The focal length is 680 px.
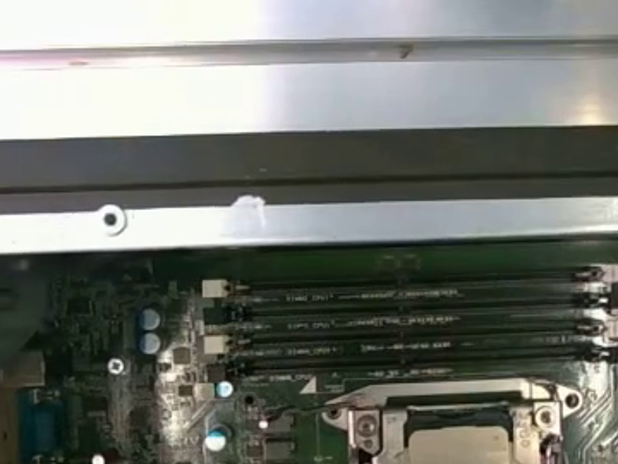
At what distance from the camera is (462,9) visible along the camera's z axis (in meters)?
0.300

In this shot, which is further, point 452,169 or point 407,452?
point 407,452

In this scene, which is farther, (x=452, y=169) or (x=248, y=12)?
(x=248, y=12)

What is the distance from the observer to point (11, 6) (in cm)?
30.6

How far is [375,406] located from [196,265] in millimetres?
89

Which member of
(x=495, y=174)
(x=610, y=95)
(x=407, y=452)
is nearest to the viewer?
(x=495, y=174)

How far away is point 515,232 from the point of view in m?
0.115

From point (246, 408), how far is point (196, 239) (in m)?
0.161

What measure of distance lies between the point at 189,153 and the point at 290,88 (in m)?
0.191

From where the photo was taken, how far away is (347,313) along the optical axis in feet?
0.866

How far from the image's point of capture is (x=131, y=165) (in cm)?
11.9

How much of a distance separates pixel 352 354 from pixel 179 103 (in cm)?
13.1

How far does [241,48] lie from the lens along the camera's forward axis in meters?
0.303

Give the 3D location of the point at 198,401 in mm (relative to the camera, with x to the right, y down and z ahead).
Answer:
(-43, 66, 265)

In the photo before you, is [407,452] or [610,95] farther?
[610,95]

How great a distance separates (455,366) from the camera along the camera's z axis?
260mm

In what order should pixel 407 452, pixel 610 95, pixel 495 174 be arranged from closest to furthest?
pixel 495 174 < pixel 407 452 < pixel 610 95

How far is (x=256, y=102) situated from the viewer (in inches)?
11.91

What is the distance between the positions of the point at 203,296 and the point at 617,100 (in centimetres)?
19.8

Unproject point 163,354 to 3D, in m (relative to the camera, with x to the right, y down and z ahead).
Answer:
(-0.056, 0.048, 0.267)

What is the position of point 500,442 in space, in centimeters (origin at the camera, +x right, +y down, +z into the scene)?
(7.4, 8.1, 25.0)

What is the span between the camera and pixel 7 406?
9.81 inches
